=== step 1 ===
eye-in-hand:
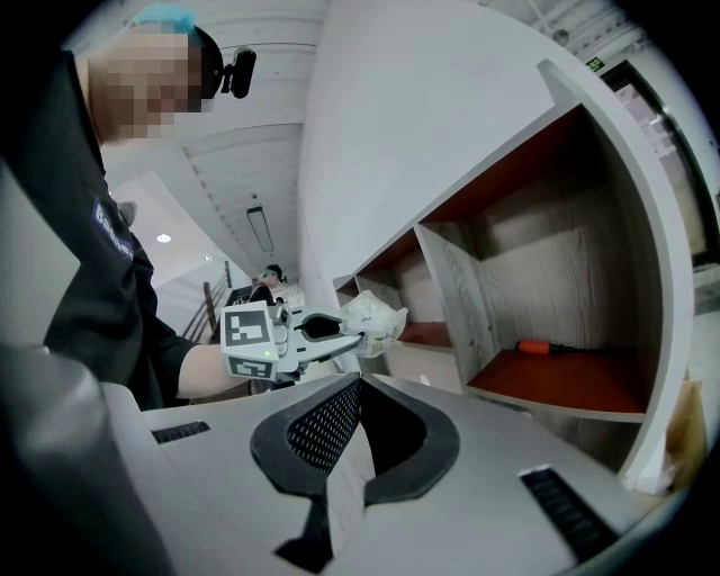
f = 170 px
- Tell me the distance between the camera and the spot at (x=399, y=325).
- Around 25.7 centimetres
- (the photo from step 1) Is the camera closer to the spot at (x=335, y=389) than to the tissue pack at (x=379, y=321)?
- Yes
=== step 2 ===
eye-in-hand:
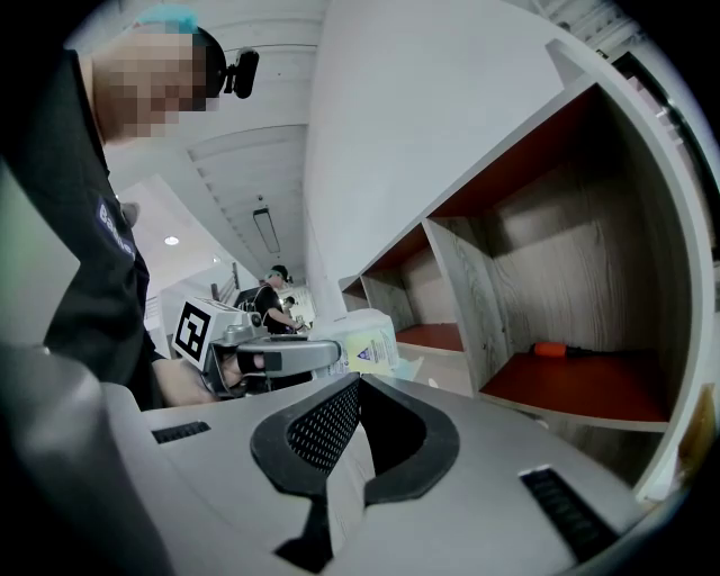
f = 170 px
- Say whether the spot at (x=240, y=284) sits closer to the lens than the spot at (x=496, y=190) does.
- No
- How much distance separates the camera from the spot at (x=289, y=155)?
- Around 145.6 centimetres
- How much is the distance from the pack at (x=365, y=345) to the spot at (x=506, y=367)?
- Around 24.9 centimetres
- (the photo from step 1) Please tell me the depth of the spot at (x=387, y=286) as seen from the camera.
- Around 55.5 centimetres
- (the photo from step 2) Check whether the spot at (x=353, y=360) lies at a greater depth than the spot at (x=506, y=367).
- No
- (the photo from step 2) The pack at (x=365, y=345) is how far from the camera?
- Around 16.5 centimetres
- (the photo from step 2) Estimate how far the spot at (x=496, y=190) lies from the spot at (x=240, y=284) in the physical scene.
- Around 655.7 centimetres
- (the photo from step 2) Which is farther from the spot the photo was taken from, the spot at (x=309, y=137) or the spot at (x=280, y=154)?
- The spot at (x=280, y=154)
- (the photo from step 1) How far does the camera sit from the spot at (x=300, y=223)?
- Around 233.7 centimetres
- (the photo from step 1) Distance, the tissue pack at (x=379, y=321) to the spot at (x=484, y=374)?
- Around 19.7 centimetres
